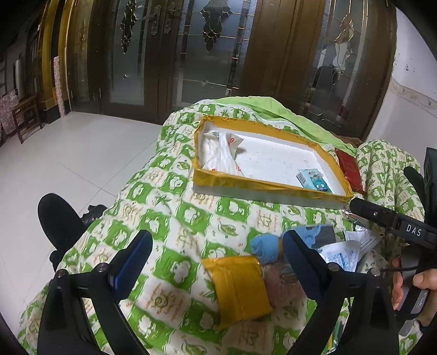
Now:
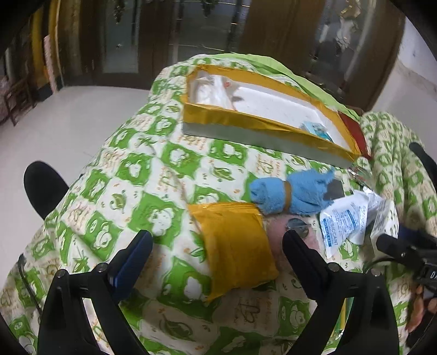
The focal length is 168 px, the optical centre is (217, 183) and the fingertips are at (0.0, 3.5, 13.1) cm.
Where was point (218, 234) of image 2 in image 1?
[225, 280]
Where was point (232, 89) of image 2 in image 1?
[235, 143]
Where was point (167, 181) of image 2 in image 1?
[183, 239]
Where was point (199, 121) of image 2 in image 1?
[208, 184]
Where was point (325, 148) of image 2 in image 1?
[319, 197]
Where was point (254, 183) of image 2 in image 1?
[254, 239]
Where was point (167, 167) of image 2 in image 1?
[182, 226]
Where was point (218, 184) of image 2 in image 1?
[225, 240]
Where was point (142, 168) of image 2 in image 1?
[161, 224]
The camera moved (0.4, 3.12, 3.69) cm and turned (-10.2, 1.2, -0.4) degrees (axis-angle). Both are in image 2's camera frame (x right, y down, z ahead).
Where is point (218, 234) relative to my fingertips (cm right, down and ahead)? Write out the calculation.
In image 1: (225, 280)
Lens distortion: too large to triangulate
Depth ≈ 12.1 cm
Right of the camera = (x - centre x) · depth / focal length = (218 - 217) · 12.1 / 168 = 0.1 cm
Down from the camera = (y - centre y) · depth / focal length = (234 - 183) · 12.1 / 168 = 3.7 cm
Offset = (right, down, depth) - fingertips = (0.1, 3.7, 12.1) - (0.0, 3.5, 13.1) = (0.1, 0.2, -1.0) cm
Would the fingertips close on that exact spot? yes
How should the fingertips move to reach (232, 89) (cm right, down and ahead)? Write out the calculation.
In image 1: (235, 143)
Lens distortion: too large to triangulate
Depth ≈ 24.0 cm
Right of the camera ≈ 2.4 cm
Down from the camera ≈ -15.3 cm
Offset = (right, down, depth) - fingertips = (2.4, -15.3, 24.0) - (0.0, 3.5, 13.1) = (2.4, -18.8, 10.9) cm
Would the fingertips close on that exact spot? no
